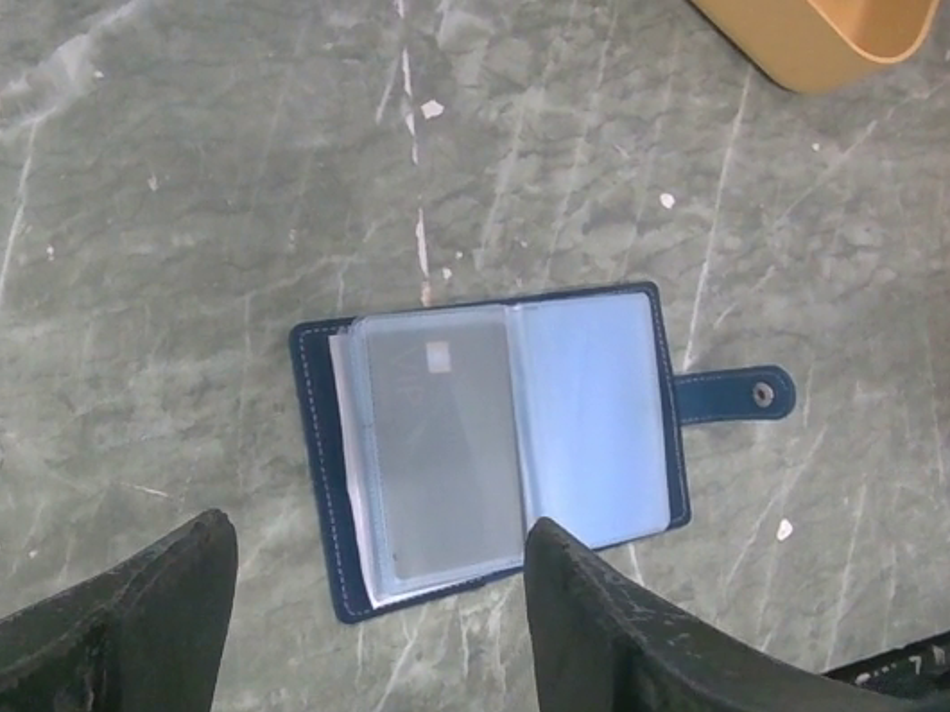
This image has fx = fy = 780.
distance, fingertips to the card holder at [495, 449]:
5.5 inches
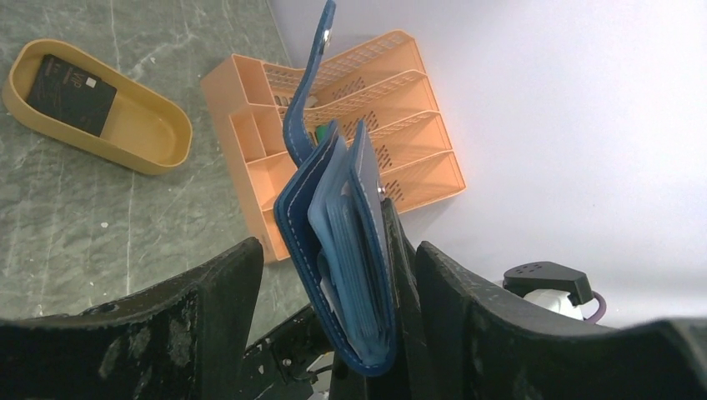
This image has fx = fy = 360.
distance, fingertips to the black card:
16.9 inches
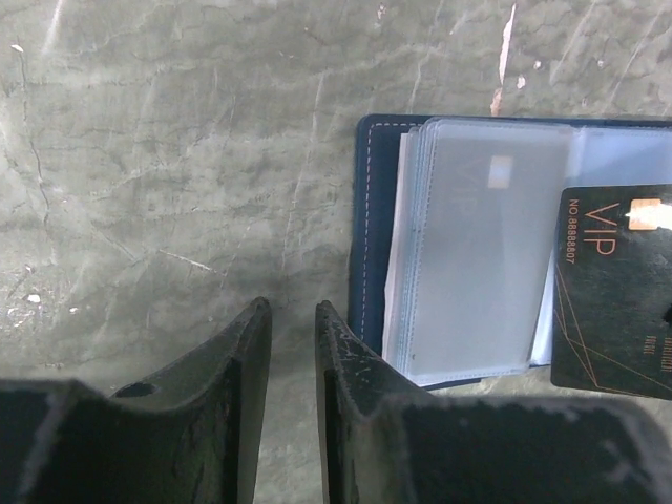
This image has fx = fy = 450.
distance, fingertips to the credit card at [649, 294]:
5.0 inches
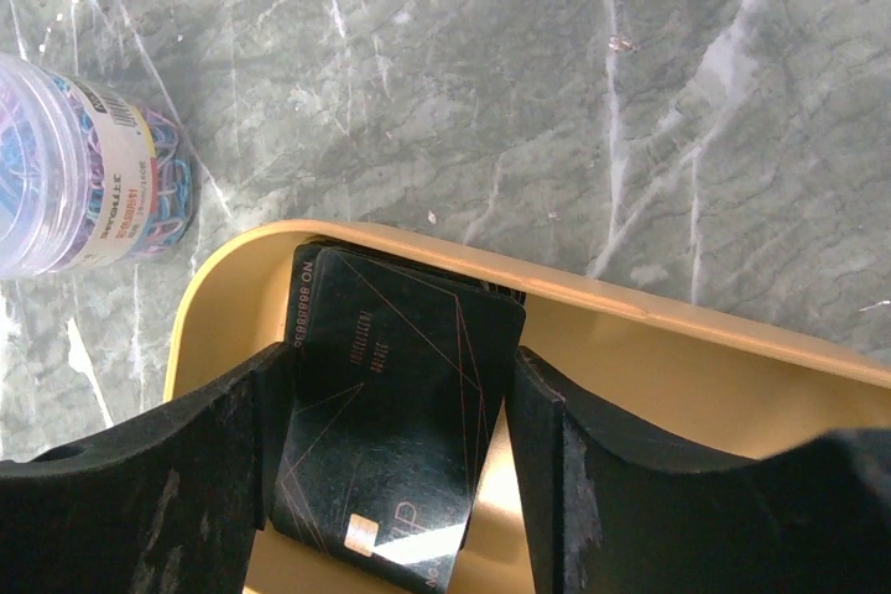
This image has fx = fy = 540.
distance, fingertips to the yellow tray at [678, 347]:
2.9 inches
